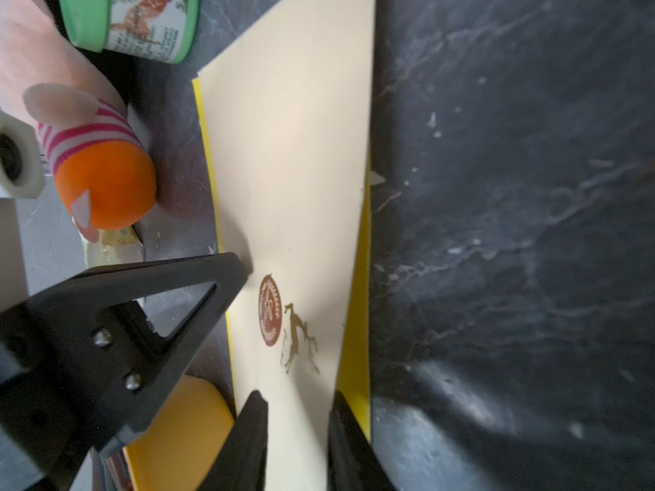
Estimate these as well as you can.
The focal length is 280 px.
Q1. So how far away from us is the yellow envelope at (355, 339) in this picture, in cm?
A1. 10.1 cm

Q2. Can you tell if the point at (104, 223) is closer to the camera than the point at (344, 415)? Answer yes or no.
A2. No

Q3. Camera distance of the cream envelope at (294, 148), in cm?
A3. 10.4 cm

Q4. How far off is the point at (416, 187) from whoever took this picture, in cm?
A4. 8.0 cm

